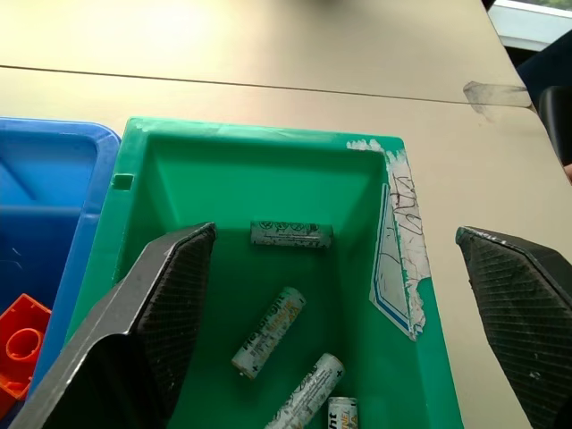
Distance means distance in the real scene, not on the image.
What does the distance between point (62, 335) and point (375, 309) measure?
125mm

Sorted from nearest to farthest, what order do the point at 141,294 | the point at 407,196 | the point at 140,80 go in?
the point at 141,294 → the point at 407,196 → the point at 140,80

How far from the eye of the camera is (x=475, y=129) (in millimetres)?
330

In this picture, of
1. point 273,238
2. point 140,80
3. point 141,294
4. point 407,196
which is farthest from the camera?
point 140,80

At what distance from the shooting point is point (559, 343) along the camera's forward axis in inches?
2.53

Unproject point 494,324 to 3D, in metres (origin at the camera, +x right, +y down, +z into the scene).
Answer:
(0.050, 0.026, 0.082)

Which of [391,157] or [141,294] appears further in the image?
[391,157]

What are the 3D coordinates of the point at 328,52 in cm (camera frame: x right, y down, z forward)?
(4.8, -16.7, 36.3)

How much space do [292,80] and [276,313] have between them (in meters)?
0.23

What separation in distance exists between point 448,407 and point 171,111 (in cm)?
26.8

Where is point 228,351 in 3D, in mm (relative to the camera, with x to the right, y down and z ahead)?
(-29, 74, 189)

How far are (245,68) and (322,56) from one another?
83 mm

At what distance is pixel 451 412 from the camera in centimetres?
10.8

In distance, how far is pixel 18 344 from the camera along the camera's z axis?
0.488 feet

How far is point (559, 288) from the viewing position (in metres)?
0.07

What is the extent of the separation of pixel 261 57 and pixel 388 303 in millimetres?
280

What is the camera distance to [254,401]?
18.1 cm

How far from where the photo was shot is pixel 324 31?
1.258ft

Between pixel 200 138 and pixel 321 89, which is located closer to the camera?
pixel 200 138

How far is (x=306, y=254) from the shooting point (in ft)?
0.73

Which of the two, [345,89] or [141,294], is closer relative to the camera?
[141,294]

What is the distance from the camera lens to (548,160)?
0.32 m

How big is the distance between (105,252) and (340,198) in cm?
11.8
